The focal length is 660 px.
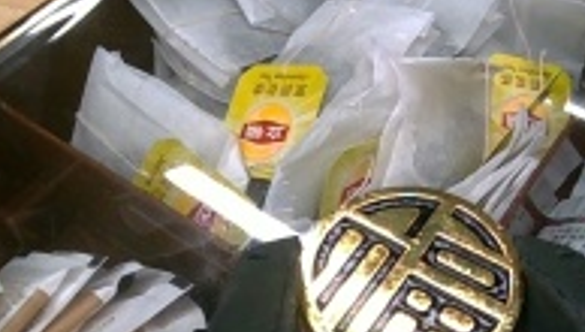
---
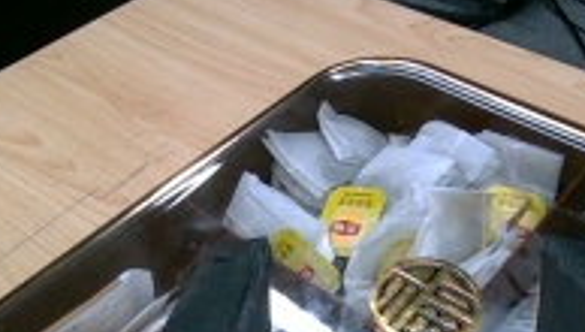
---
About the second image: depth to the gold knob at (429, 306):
18.3cm
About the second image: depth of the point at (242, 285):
8.6cm
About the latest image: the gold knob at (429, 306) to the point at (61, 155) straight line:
27.3cm
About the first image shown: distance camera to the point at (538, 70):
16.9cm
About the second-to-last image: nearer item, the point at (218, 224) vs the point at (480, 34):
the point at (218, 224)
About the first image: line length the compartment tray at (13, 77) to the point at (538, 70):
13.3cm
